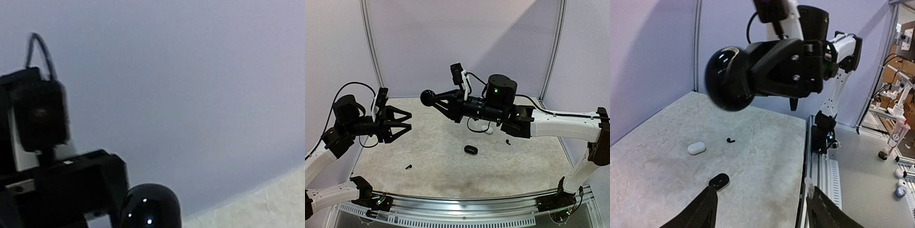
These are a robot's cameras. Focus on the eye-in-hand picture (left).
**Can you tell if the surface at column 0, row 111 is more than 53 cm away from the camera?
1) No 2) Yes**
1

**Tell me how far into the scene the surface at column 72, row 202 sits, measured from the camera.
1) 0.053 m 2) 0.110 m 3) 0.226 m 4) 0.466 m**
3

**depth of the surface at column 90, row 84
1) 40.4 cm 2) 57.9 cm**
2

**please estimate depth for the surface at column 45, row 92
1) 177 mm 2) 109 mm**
1

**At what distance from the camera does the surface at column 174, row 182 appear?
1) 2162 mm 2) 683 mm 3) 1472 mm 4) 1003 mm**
2

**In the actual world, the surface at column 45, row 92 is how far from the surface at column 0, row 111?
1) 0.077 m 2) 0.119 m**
2

